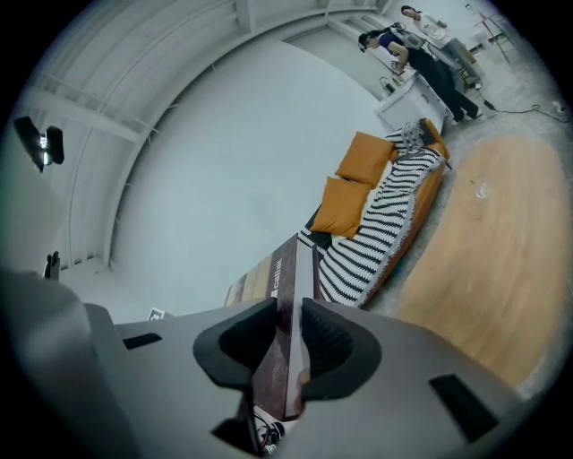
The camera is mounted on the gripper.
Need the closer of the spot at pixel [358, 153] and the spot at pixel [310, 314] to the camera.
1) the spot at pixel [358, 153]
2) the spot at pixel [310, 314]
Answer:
2
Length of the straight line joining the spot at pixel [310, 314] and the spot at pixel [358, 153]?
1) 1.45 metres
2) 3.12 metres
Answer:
1
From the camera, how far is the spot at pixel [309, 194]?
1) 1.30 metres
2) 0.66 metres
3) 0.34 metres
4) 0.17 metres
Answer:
1
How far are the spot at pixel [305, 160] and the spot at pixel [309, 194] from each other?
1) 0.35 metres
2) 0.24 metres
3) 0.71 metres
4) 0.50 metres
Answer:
1
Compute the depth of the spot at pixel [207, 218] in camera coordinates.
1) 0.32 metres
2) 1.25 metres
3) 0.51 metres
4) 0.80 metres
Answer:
2
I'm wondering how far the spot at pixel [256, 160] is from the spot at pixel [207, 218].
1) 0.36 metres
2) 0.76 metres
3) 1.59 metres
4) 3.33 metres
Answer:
2
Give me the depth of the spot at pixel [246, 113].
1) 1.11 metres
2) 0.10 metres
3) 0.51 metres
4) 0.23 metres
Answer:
1
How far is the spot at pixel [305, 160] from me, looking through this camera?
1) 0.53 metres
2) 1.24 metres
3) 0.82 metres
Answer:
2
